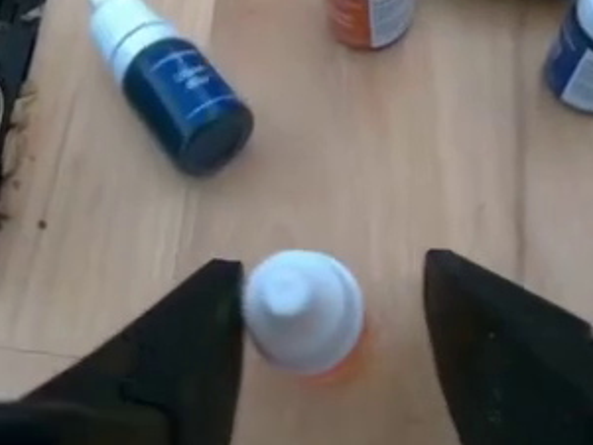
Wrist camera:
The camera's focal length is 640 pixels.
**In three-dimensional space, how far apart are the small bottle seen at <196, 115> and the white cap seen at <300, 298>? I need it in millimetres. Digits only.**
47

**Hey, how wide's the white cap seen at <300, 298>? I need it in millimetres. Digits only.**
18

**Camera-wise, the white cap seen at <300, 298> or the small bottle seen at <196, 115>, which is closer?**
white cap

